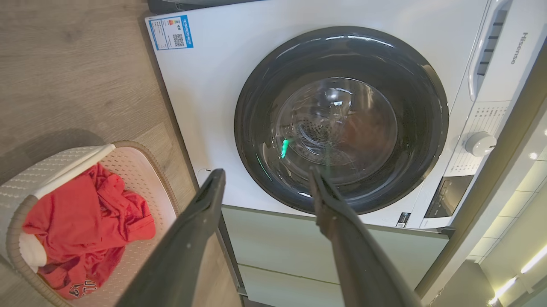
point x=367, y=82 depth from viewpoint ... 43 cm.
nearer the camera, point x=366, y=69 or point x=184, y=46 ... Point x=366, y=69.
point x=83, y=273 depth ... 36 cm.
